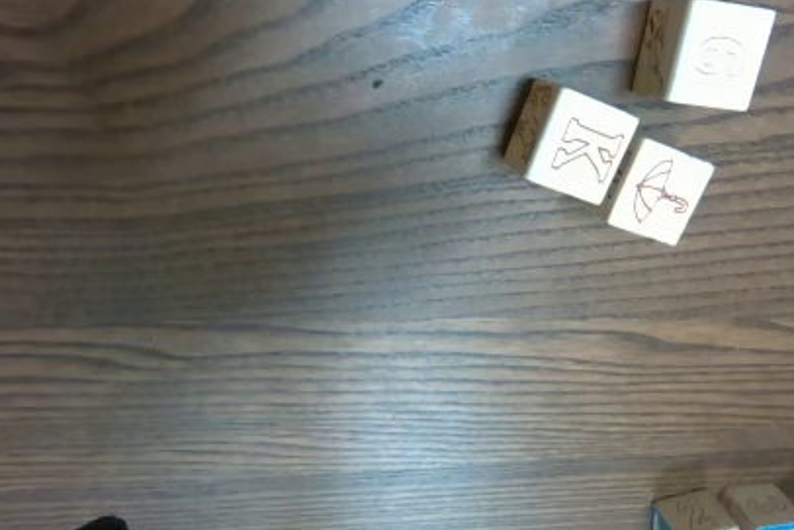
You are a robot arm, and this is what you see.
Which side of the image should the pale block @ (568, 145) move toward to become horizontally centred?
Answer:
Left
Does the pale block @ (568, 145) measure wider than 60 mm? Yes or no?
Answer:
No
